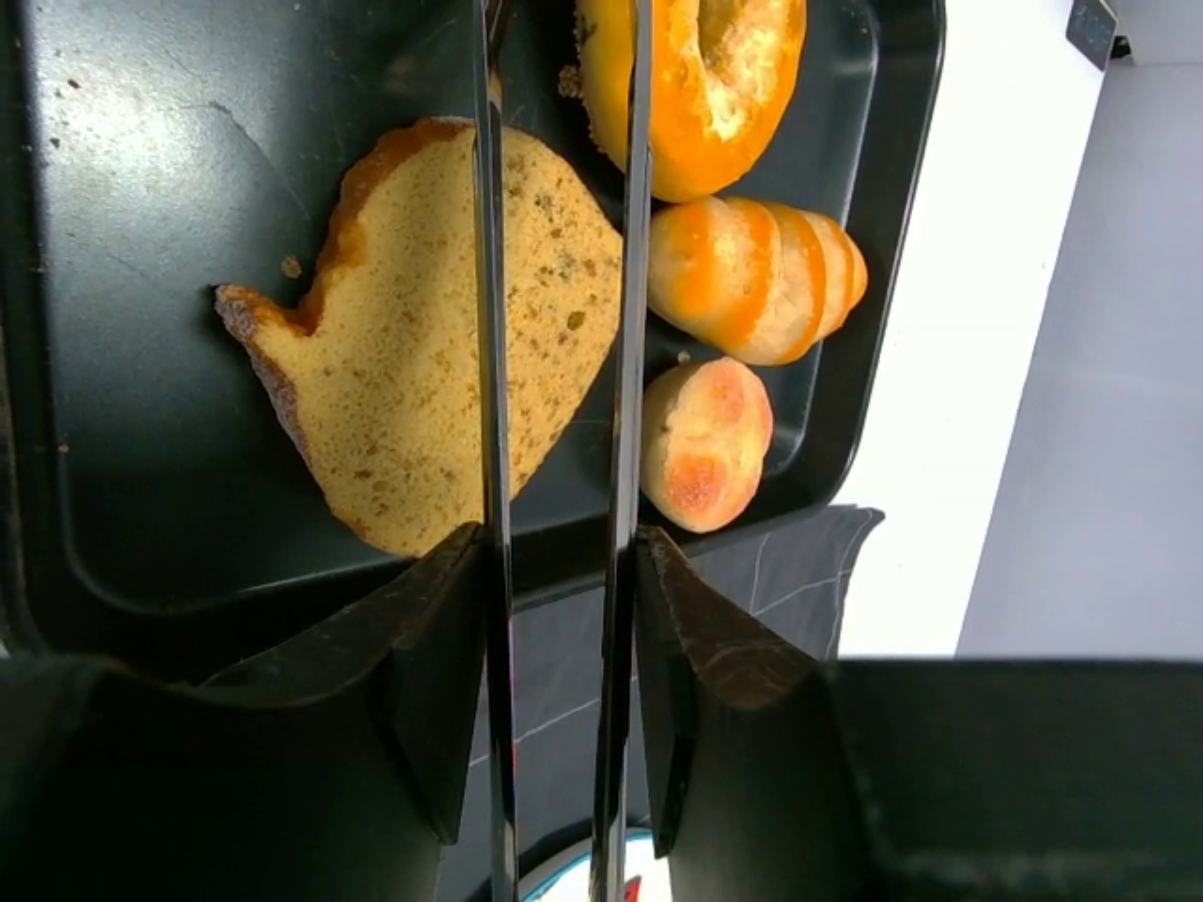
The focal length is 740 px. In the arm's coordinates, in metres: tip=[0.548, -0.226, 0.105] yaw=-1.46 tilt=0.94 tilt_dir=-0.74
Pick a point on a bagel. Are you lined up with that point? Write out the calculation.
Bagel: at (724, 55)
Where the gripper would land if it went straight down: (405, 474)
Offset right in the picture ≈ 0.101 m
Offset up in the picture ≈ 0.106 m
Picture right, in the arm's axes = (cos(yaw), sin(yaw)) = (cos(-1.46), sin(-1.46)) = (0.111, -0.994)
Picture up, in the arm's axes = (-sin(yaw), cos(yaw)) = (0.994, 0.111)
Move = offset right * picture right + offset up * picture up = 0.101 * (0.111, -0.994) + 0.106 * (0.994, 0.111) = (0.117, -0.089) m
New position = tip + move = (0.548, -0.226) + (0.117, -0.089) = (0.665, -0.315) m
Length of the move = sqrt(0.117^2 + (-0.089)^2) = 0.147 m
Lined up (within 0.02 m)? 0.147 >= 0.02, so no
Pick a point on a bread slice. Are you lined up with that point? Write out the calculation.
Bread slice: at (369, 374)
Where the gripper would land if it went straight down: (405, 474)
Offset right in the picture ≈ -0.008 m
Offset up in the picture ≈ 0.027 m
Picture right, in the arm's axes = (cos(yaw), sin(yaw)) = (cos(-1.46), sin(-1.46)) = (0.111, -0.994)
Picture up, in the arm's axes = (-sin(yaw), cos(yaw)) = (0.994, 0.111)
Move = offset right * picture right + offset up * picture up = -0.008 * (0.111, -0.994) + 0.027 * (0.994, 0.111) = (0.026, 0.011) m
New position = tip + move = (0.548, -0.226) + (0.026, 0.011) = (0.574, -0.215) m
Length of the move = sqrt(0.026^2 + 0.011^2) = 0.028 m
Lined up (within 0.02 m)? 0.028 >= 0.02, so no
